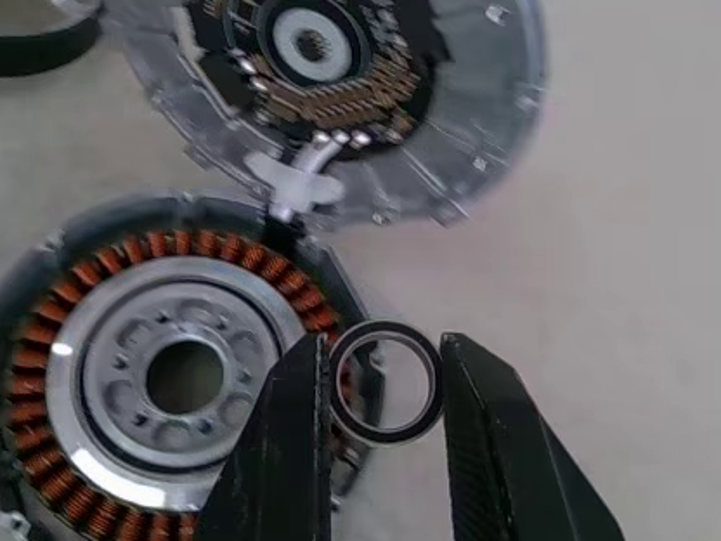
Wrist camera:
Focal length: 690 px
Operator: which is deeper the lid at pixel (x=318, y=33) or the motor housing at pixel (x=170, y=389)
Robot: The more distant is the motor housing.
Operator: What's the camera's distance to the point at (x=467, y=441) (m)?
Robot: The camera is 0.082 meters from the point at (x=467, y=441).
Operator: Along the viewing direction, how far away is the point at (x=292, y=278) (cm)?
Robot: Looks like 14.8 centimeters.
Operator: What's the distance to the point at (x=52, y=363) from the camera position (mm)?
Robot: The point at (x=52, y=363) sits about 131 millimeters away.
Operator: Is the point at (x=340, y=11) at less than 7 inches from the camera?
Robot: Yes.
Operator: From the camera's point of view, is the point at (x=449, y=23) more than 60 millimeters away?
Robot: Yes.
